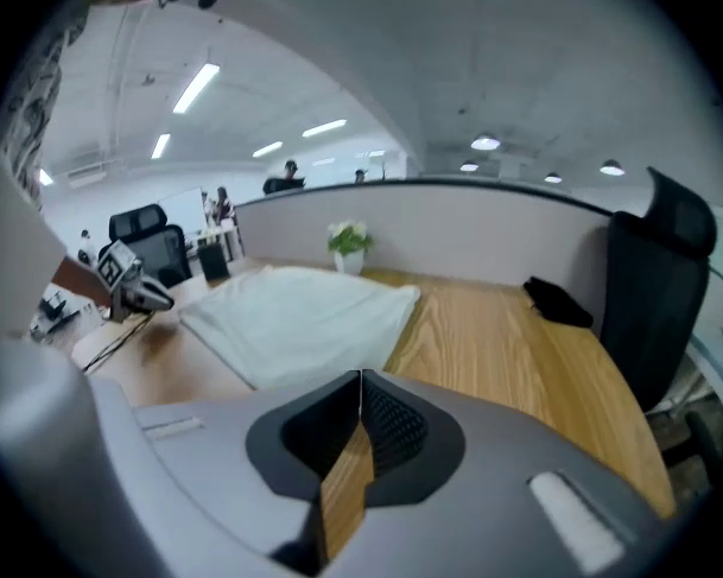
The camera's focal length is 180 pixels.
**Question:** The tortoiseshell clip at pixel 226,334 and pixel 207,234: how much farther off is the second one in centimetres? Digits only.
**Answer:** not visible

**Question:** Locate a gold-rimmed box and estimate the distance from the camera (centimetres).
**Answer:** not in view

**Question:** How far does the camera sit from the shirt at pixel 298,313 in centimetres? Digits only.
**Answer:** 31.9

